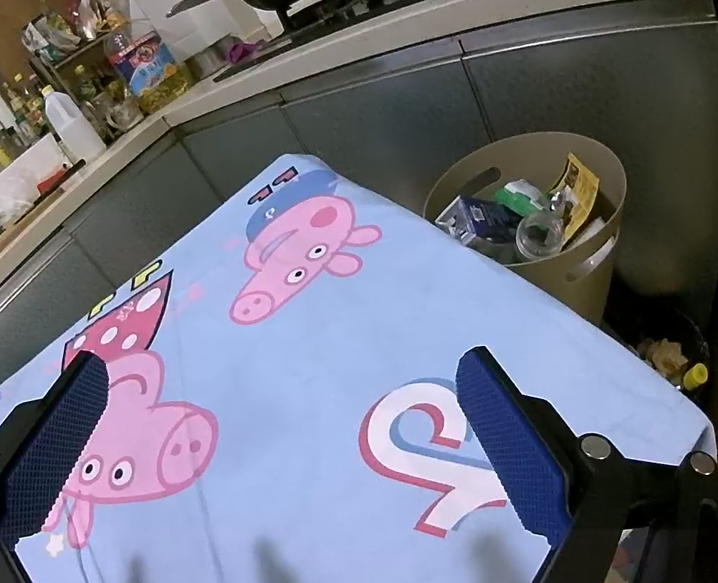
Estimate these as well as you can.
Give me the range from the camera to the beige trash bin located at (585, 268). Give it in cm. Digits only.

34.4

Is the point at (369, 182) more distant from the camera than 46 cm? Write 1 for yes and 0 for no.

1

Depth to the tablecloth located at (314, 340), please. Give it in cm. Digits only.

34.7

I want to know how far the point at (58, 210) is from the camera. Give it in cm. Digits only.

77.2

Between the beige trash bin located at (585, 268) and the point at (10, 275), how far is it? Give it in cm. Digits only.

97.7

